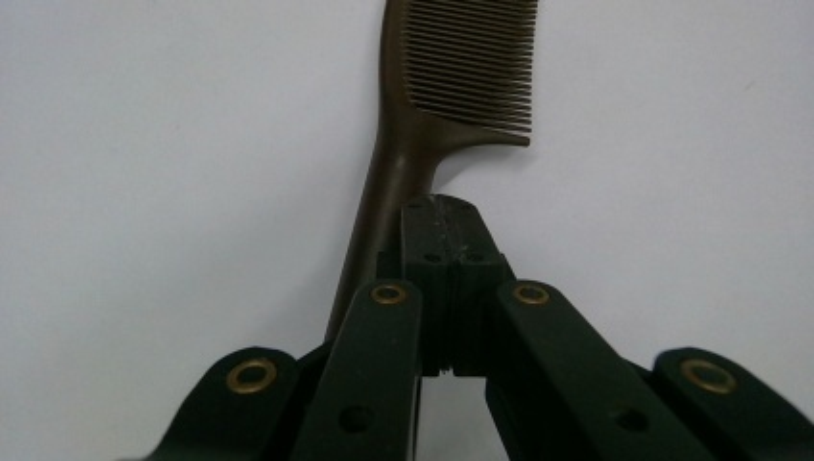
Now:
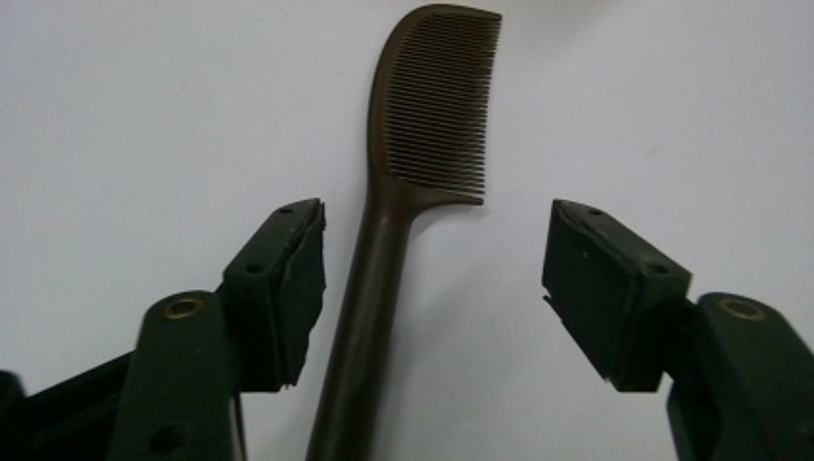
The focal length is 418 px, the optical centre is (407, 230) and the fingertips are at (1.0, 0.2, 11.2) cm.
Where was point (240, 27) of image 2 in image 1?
out of view
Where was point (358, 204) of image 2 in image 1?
[368, 138]
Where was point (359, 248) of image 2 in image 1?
[370, 194]
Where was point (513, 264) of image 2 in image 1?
[568, 223]
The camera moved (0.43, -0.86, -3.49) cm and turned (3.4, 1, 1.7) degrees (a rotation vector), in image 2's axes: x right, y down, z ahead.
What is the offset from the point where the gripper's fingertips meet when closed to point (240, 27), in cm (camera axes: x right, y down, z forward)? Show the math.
In image 1: out of view, so can't triangulate
Estimated depth ≈ 19.9 cm
Right of the camera = (x − centre x) × depth / focal length = (240 − 407) × 19.9 / 418 = -8.0 cm
Down from the camera = (y − centre y) × depth / focal length = (27 − 230) × 19.9 / 418 = -9.7 cm
Offset = (right, down, depth) − fingertips = (-8.0, -9.7, 19.9) − (1.0, 0.2, 11.2) = (-9.0, -9.9, 8.7) cm
If I closed now, would that point be between the fingertips? no
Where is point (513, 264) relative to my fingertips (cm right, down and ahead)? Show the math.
In image 1: (568, 223)
Lens distortion: small
Without the rotation = (568, 223) rotated by (-3.4, -1, -1.7) degrees = (560, 243)
Parallax in x = 560 − 513 = 47 px
Pixels from centre = 560 − 407 = 153 px
Depth = (focal length × move right − pixels from centre × move ahead) / parallax = (418 × 0.43 − 153 × (-3.49)) / 47 = (179.74 − (-533.97)) / 47 = 713.71 / 47 = 15.2 cm
Right of the camera = (x − centre x) × depth / focal length = (513 − 407) × 15.2 / 418 = 3.9 cm
Down from the camera = (y − centre y) × depth / focal length = (264 − 230) × 15.2 / 418 = 1.2 cm
Offset = (right, down, depth) − fingertips = (3.9, 1.2, 15.2) − (1.0, 0.2, 11.2) = (2.9, 1.0, 4.0) cm
If I closed now, would that point be between the fingertips? no
